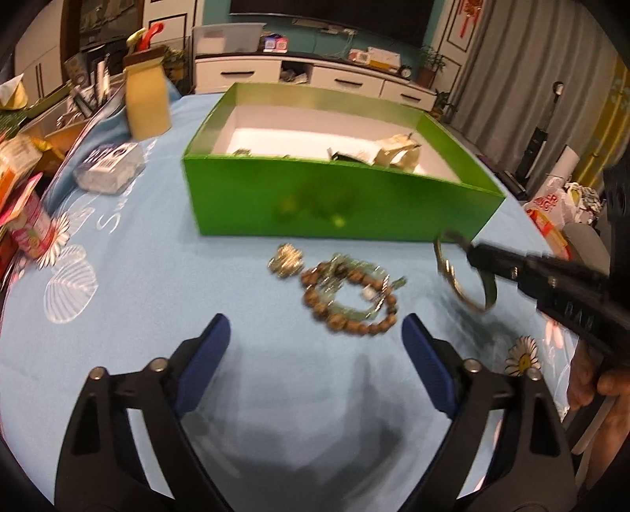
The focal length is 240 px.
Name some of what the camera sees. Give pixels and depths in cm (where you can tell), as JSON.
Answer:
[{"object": "clear plastic case", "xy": [108, 169]}, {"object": "brown bead bracelet", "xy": [346, 299]}, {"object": "yellow jar", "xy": [146, 101], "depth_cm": 22.7}, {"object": "blue floral tablecloth", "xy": [165, 276], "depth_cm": 15.2}, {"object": "little silver flower brooch", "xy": [286, 261], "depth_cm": 16.7}, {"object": "silver bangle", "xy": [462, 276]}]

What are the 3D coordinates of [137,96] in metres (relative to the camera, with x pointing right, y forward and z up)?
(-0.246, 0.214, 0.211)

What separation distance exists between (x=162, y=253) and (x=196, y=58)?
1.74 meters

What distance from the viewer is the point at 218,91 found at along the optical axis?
135.9cm

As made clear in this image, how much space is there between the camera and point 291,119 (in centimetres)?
30.0

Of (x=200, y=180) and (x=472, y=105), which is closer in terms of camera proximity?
(x=200, y=180)

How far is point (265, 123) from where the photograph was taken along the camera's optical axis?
300 millimetres

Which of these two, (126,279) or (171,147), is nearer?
(126,279)

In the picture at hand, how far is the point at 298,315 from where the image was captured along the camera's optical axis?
156mm

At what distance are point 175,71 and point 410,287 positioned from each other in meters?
2.01

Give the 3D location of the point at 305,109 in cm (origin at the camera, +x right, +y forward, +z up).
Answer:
(-1.3, 29.0, 19.1)

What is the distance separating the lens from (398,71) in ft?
5.48

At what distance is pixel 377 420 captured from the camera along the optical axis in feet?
0.39

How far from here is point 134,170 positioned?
0.21 m

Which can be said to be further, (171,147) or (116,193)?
(171,147)

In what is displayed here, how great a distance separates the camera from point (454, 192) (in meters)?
0.17

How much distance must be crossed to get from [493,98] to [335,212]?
270.6 centimetres

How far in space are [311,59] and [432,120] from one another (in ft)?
5.25
